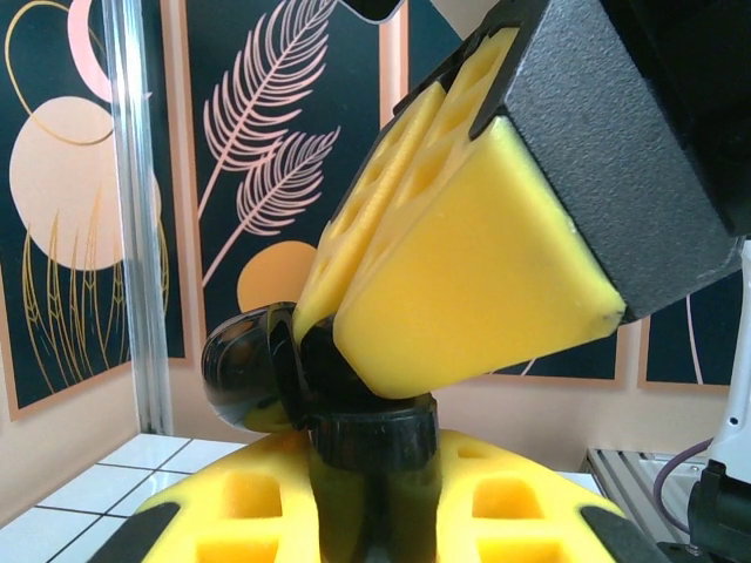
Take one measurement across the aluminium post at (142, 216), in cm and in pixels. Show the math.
Real span ≈ 5.8 cm
Edge pixels: (121, 218), (158, 215)
Span in the image = sqrt((158 - 121)^2 + (218 - 215)^2) = 37 px
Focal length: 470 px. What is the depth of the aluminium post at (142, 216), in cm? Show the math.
Depth = focal length * real span / span in the image = 470 * 5.8 / 37 = 73.7 cm
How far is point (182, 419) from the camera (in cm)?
82.6
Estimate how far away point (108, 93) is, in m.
0.72
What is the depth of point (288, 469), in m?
0.07
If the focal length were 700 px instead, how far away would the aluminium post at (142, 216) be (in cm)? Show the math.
Depth = focal length * real span / span in the image = 700 * 5.8 / 37 = 109.7 cm
